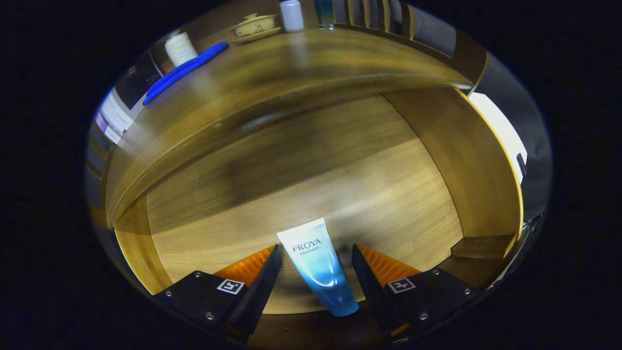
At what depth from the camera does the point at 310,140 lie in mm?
180

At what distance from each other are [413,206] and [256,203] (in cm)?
17.2

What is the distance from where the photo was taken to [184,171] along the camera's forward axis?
18.3 centimetres

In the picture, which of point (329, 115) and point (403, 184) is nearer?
point (403, 184)

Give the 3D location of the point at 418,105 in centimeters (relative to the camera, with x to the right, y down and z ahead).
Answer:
(12.2, -10.3, 13.8)

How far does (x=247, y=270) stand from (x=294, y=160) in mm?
133

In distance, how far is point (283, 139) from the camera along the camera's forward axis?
0.599 ft

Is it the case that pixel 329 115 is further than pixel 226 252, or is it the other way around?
pixel 329 115

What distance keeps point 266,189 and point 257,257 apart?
3.29 inches

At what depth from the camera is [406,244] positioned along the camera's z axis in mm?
138

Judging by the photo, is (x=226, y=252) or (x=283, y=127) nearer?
(x=226, y=252)

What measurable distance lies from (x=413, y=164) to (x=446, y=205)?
74 millimetres

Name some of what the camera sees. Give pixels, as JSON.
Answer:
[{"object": "open drawer", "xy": [466, 160]}, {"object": "white bottle", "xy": [291, 14]}]

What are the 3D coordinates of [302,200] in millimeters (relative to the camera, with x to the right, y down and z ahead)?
(-13, 22, 161)

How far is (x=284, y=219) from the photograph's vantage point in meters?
0.156

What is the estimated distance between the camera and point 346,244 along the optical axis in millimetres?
145

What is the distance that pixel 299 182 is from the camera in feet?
0.546

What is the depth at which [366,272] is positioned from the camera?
0.313ft
